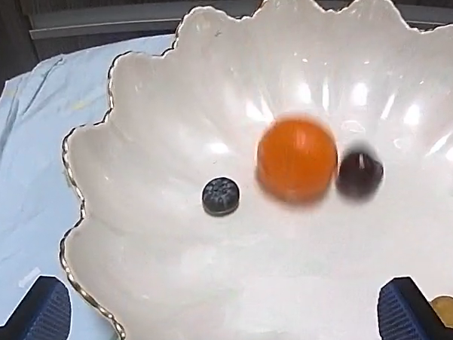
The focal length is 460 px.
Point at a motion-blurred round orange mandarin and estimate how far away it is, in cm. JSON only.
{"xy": [298, 152], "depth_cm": 24.8}
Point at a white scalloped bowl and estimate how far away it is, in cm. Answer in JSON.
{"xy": [243, 319], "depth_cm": 22.4}
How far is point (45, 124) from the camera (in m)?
0.312
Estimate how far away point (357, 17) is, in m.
0.294
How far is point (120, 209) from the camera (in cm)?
22.8
